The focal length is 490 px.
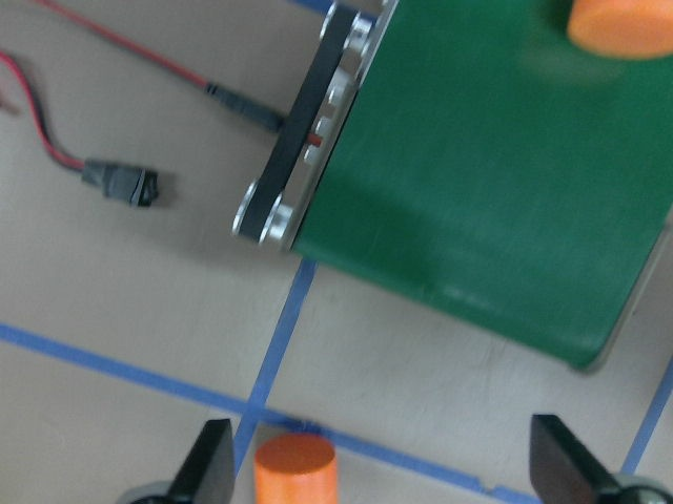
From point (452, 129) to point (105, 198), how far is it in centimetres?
19.2

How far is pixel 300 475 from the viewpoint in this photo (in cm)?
25.3

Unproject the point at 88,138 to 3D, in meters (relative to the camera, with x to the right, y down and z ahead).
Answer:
(-0.138, -0.064, 0.269)

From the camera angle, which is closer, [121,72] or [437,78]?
[437,78]

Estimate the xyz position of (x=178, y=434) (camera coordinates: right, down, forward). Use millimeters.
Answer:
(-96, 108, 291)

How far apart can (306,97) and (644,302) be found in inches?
9.49

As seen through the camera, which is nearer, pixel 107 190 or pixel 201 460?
pixel 201 460

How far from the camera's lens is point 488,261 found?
0.214 meters

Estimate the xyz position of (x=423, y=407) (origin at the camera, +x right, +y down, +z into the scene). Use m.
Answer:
(0.051, 0.095, 0.299)

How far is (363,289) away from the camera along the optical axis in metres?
0.288

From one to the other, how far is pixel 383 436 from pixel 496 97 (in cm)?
20.5

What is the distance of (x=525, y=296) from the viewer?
0.712 ft

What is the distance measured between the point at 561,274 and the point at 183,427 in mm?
226

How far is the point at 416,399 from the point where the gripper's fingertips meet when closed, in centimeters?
14.6

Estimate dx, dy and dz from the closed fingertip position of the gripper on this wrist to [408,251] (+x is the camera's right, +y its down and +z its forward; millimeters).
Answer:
(18, -59, 52)

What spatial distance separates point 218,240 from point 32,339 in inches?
4.75

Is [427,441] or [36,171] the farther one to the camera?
[427,441]

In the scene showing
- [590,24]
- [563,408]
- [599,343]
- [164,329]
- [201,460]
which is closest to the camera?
[201,460]

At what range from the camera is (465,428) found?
302mm

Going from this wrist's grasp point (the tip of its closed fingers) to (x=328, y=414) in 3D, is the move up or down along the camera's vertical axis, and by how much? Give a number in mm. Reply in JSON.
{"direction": "down", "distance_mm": 40}

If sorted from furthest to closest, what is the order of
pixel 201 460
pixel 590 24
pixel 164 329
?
pixel 164 329
pixel 590 24
pixel 201 460

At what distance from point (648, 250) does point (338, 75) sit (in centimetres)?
16.1

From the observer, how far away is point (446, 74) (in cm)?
20.6

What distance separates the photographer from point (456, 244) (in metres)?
0.213

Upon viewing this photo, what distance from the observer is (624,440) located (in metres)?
0.310

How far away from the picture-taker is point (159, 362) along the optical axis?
11.22 inches

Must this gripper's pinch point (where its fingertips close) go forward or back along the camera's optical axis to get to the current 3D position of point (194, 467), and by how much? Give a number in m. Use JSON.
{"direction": "back", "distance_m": 0.042}
